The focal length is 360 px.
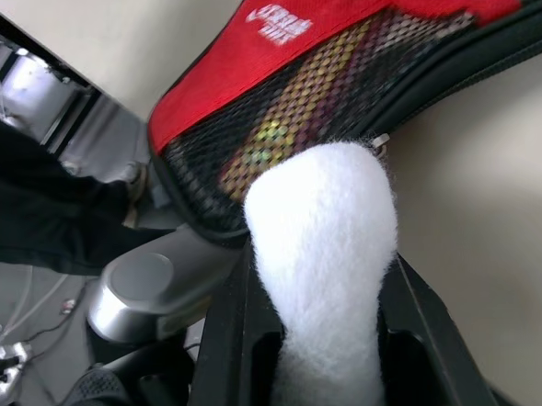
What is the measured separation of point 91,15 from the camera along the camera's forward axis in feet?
0.96

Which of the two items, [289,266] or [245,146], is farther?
[245,146]

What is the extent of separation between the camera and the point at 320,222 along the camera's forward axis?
60mm

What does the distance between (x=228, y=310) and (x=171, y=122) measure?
0.12m

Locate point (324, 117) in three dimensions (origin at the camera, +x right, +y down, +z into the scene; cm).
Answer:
(2.0, -3.1, 13.1)

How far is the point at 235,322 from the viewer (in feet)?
0.20

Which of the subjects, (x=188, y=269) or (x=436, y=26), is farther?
(x=188, y=269)

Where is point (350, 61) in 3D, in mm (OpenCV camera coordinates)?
(30, -53, 132)

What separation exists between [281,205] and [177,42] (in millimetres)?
211

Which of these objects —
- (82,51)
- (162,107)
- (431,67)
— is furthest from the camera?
(82,51)

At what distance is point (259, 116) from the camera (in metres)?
0.15

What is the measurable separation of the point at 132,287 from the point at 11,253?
0.71 m

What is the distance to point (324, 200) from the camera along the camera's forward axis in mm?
61

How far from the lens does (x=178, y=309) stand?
0.33 m

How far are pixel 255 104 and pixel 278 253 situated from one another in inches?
3.89

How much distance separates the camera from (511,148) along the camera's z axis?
135 millimetres

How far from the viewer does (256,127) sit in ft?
0.48

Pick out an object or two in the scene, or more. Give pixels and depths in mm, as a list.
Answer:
- white fluffy roll (325, 255): 60 mm
